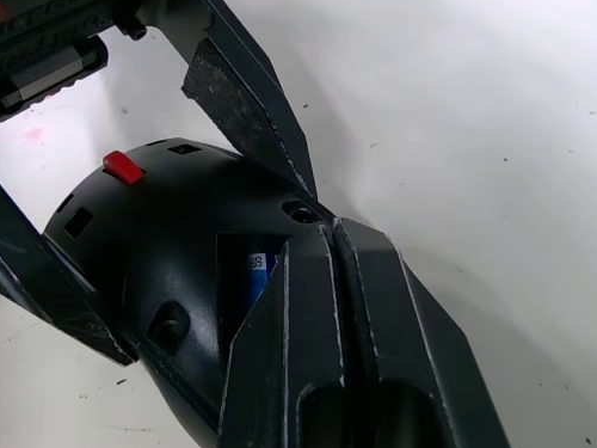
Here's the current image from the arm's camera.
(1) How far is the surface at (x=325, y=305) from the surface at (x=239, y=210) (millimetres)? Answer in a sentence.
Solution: A string stretched from the surface at (x=325, y=305) to the surface at (x=239, y=210) would measure 52 millimetres.
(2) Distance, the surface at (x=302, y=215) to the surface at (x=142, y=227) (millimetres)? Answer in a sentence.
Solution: Taking depth into account, the surface at (x=302, y=215) and the surface at (x=142, y=227) are 40 millimetres apart.
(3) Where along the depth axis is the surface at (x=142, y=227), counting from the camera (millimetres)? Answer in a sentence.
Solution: The camera sees the surface at (x=142, y=227) at a depth of 115 millimetres.
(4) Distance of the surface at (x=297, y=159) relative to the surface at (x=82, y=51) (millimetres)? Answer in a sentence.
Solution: Going straight from the surface at (x=82, y=51) to the surface at (x=297, y=159) covers 72 millimetres.
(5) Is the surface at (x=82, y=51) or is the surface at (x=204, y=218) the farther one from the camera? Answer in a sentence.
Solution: For the surface at (x=82, y=51) versus the surface at (x=204, y=218), the deeper object is the surface at (x=82, y=51).
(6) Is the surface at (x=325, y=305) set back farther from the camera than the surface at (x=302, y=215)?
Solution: nope
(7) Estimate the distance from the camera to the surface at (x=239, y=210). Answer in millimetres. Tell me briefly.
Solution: The depth of the surface at (x=239, y=210) is 113 millimetres.
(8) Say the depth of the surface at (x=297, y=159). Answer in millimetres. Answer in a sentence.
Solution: The surface at (x=297, y=159) appears at a camera distance of 125 millimetres.
